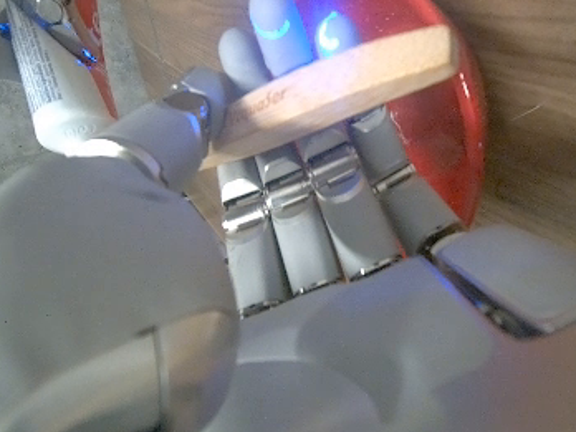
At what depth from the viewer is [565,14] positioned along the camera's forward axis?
143 millimetres

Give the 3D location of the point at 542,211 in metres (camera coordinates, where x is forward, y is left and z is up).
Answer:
(0.182, -0.130, 0.002)

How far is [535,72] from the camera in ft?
0.53

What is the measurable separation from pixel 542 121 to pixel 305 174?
128 millimetres

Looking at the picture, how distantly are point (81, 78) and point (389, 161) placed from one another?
0.513ft

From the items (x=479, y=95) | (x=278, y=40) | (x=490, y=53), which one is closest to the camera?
(x=278, y=40)

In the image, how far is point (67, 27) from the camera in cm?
18.4

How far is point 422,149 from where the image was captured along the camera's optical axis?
8.87 inches

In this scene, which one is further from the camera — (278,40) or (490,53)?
(490,53)

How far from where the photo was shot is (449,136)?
0.671 ft

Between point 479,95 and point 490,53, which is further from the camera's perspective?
point 490,53

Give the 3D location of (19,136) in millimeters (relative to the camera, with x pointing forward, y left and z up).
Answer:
(834, 581, 161)

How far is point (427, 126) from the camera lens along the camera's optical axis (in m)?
0.21

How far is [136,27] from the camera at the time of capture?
2.533ft

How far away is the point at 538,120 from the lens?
167 mm

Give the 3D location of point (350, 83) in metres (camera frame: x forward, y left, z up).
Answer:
(0.108, -0.019, 0.036)

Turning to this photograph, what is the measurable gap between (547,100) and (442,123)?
5.3cm

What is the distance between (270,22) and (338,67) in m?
0.03

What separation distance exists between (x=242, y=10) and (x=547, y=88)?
0.991 ft

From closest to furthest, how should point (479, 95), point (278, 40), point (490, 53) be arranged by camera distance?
1. point (278, 40)
2. point (479, 95)
3. point (490, 53)

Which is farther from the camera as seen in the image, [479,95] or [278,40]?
[479,95]

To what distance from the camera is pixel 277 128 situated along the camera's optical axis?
0.368 ft

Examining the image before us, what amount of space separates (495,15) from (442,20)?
0.05 m
